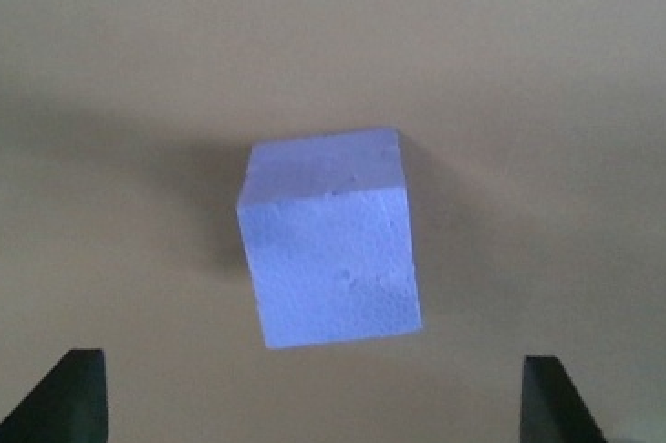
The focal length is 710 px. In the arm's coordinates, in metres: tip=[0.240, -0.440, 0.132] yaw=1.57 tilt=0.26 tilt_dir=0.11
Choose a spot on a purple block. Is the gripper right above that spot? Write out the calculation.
Purple block: at (323, 212)
Where the gripper would land: (321, 226)
Gap right in the image ~ 0.001 m
Gap up in the image ~ 0.005 m
Image right, in the arm's axes = (cos(yaw), sin(yaw)) = (cos(1.57), sin(1.57)) = (0.001, 1.000)
Image up, in the arm's axes = (-sin(yaw), cos(yaw)) = (-1.000, 0.001)
Move = gap right * image right + gap up * image up = 0.001 * (0.001, 1.000) + 0.005 * (-1.000, 0.001) = (-0.005, 0.001) m
New position = tip + move = (0.240, -0.440) + (-0.005, 0.001) = (0.235, -0.439) m
Length of the move = sqrt((-0.005)**2 + 0.001**2) = 0.005 m
Lined up (within 0.02 m)? 0.005 < 0.02, so yes
